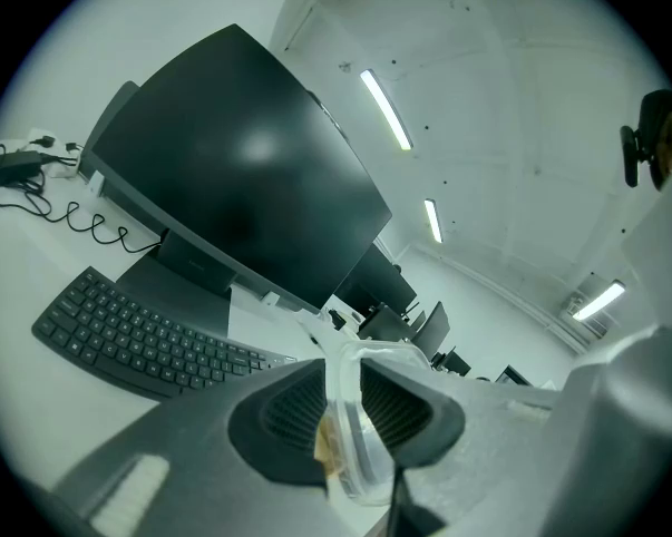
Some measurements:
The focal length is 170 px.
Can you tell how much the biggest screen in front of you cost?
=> No, I can't tell its price from the photo.
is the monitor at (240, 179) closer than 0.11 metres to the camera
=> No
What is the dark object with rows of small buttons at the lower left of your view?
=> It is a black computer keyboard.
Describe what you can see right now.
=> I see a tilted wide-angle view of a white office-like room, with a large dark monitor and a black keyboard on a white desk, more screens farther back, lights on the ceiling, and my gripper jaws at the bottom with a clear plastic item between them.
